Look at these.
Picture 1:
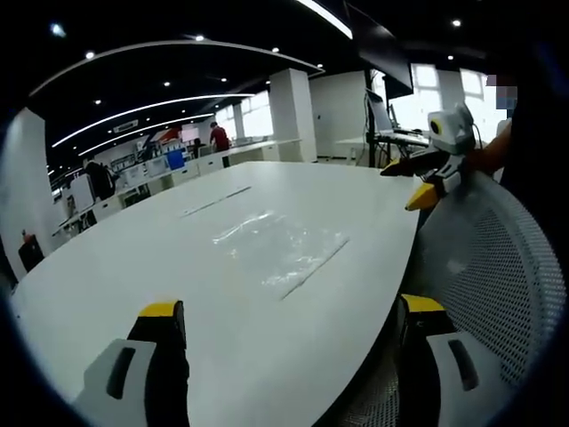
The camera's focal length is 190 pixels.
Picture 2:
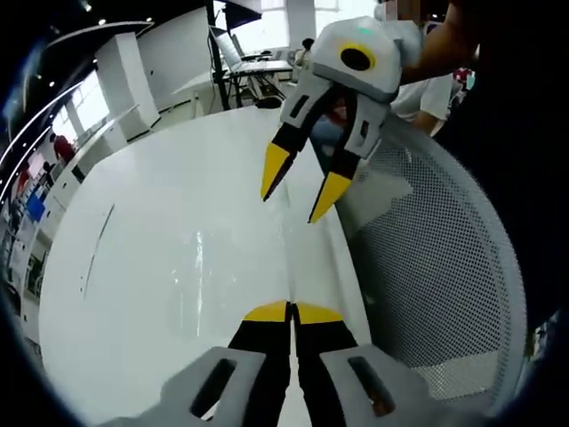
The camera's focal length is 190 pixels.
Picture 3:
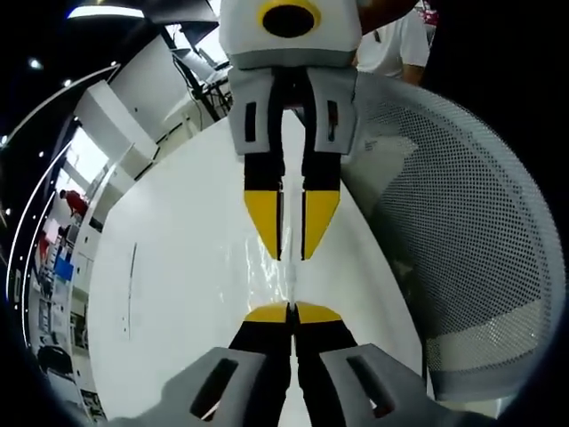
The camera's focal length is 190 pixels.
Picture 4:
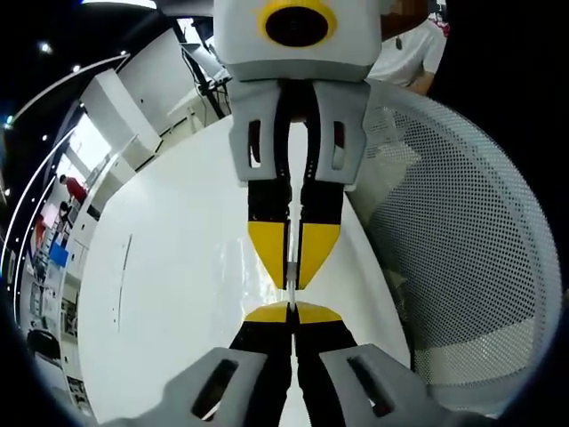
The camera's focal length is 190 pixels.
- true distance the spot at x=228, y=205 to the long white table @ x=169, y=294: 21.1 cm.
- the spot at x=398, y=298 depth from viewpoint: 20.4 cm.
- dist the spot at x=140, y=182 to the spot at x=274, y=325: 89.2 cm.
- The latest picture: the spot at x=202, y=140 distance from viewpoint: 60.0 cm.
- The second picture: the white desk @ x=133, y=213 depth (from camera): 33.9 cm.
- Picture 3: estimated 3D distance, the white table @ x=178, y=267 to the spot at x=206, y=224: 10.7 cm.
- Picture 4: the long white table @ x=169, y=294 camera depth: 27.4 cm.
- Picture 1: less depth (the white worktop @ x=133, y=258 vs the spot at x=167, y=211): The white worktop @ x=133, y=258.
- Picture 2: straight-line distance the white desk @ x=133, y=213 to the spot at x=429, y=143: 58.2 cm.
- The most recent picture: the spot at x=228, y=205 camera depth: 35.0 cm.
